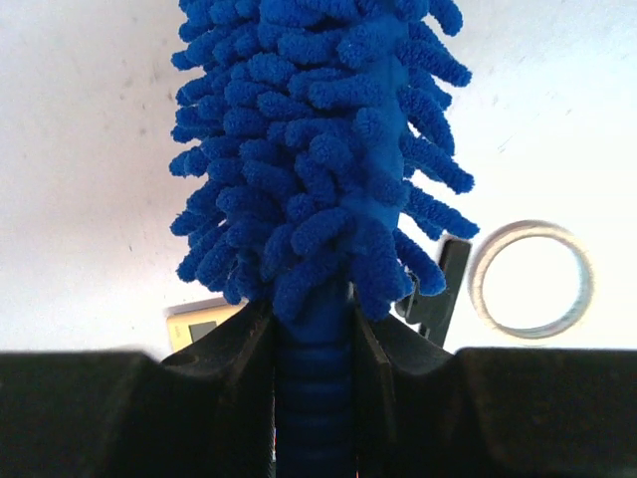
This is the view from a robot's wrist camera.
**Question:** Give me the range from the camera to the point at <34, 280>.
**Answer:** About 32.4 cm

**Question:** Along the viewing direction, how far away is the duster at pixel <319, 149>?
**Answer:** About 9.9 cm

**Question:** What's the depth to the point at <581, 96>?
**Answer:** About 28.4 cm

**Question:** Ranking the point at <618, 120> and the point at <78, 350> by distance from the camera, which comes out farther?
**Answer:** The point at <78, 350>

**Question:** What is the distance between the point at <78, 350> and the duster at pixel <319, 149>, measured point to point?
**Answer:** About 32.8 cm

